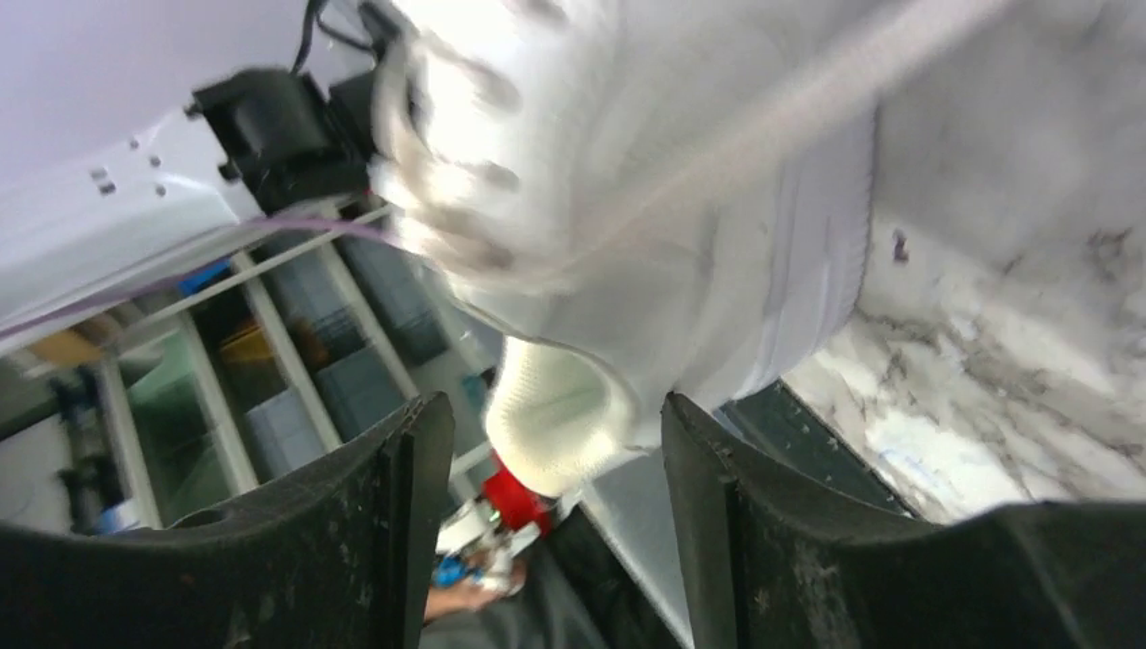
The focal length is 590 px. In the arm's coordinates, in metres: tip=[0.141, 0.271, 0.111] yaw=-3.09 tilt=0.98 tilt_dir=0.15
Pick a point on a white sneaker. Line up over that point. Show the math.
White sneaker: pixel (566, 91)
Spot straight below the gripper: (595, 378)
Offset right in the image ≈ -0.014 m
Offset up in the image ≈ 0.075 m
Image right, in the arm's axes = (cos(yaw), sin(yaw)) = (cos(-3.09), sin(-3.09)) = (-0.999, -0.052)
Image up, in the arm's axes = (-sin(yaw), cos(yaw)) = (0.052, -0.999)
Move = offset right × image right + offset up × image up = -0.014 × (-0.999, -0.052) + 0.075 × (0.052, -0.999) = (0.018, -0.074) m
New position = tip + move = (0.141, 0.271) + (0.018, -0.074) = (0.159, 0.197) m
Distance to move = √(0.018² + (-0.074)²) = 0.076 m
Lined up before moving (within 0.02 m)? 0.076 ≥ 0.02, so no
